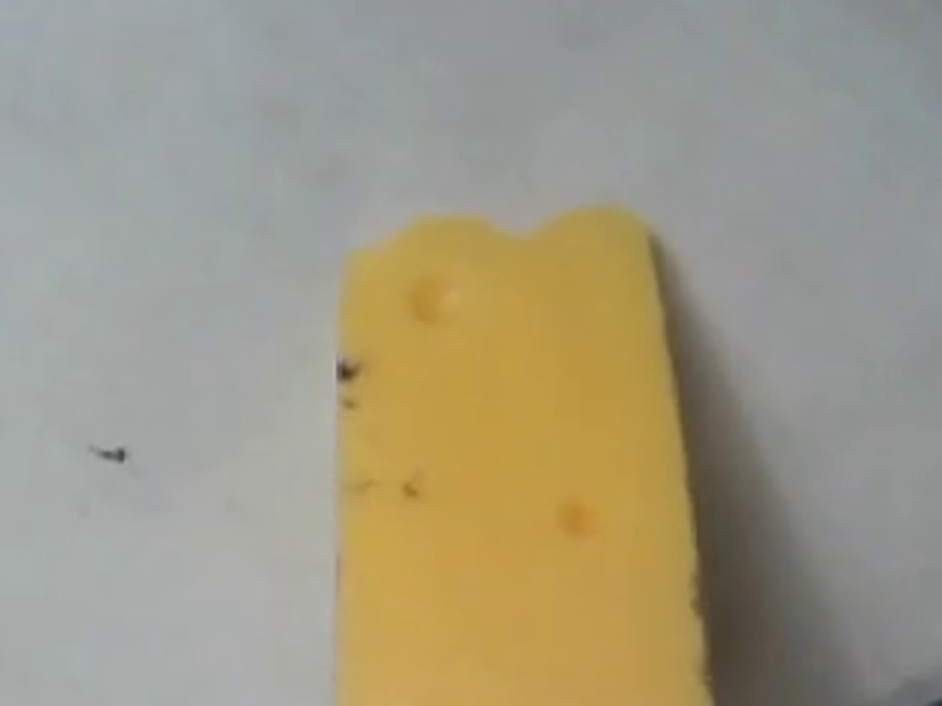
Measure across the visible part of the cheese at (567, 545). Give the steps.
Actual size ≈ 3.2 cm
Opposite edges: (340, 545), (692, 545)
Apparent size = 692 - 340 = 352 px
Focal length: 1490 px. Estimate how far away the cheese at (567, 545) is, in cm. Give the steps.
Distance from the camera = focal length * actual size / apparent size = 1490 * 3.2 / 352 = 13.5 cm
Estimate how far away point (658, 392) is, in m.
0.14
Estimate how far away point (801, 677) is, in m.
0.16
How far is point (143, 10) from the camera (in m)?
0.16
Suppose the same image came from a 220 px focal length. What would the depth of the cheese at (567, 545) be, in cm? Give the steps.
Distance from the camera = focal length * actual size / apparent size = 220 * 3.2 / 352 = 2.0 cm
